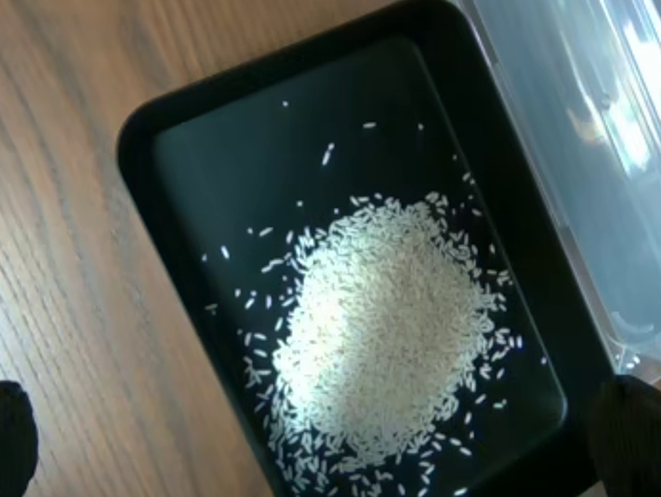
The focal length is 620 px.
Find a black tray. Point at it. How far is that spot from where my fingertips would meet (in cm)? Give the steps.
Where the fingertips would meet: at (302, 412), depth ≈ 9.5 cm
Black tray: at (220, 150), depth ≈ 31.1 cm
Ahead = object depth - fingertip depth = 31.1 - 9.5 = 21.6 cm
Right of the fingertips ≈ -4.3 cm
Down from the fingertips ≈ -5.5 cm
Straight-line distance = √(ahead² + right² + down²) = √(21.6² + (-4.3)² + (-5.5)²) = 22.7 cm
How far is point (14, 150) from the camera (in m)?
0.286
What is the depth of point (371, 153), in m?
0.333
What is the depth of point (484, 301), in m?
0.349
